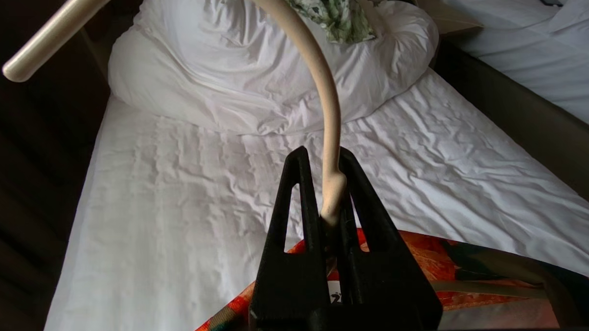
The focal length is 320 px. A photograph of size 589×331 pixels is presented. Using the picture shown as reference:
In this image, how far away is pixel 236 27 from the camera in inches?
31.88

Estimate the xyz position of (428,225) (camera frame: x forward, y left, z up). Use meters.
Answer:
(0.678, -0.286, -0.128)

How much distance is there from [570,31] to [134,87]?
5.240 ft

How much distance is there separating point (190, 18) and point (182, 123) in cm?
32.1

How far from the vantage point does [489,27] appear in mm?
1543

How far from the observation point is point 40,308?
4.035ft

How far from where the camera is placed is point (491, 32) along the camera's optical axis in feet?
5.044

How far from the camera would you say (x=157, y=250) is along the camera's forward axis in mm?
692

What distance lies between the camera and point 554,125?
1.371m

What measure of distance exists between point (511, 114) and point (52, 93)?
2409 millimetres

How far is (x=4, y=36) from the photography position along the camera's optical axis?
1522 mm

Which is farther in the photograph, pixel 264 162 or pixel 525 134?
pixel 525 134

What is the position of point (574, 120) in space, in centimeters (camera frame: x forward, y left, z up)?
(128.2, -112.5, 18.0)

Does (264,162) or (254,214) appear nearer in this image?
(254,214)

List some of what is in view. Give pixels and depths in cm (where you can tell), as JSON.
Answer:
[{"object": "hanger", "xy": [327, 118]}, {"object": "bed", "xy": [173, 210], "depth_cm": 76.6}, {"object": "bunched duvet", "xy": [252, 69], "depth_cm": 86.5}]

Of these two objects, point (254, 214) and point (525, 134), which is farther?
point (525, 134)

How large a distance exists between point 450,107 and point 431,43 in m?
0.280

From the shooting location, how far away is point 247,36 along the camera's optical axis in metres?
0.827
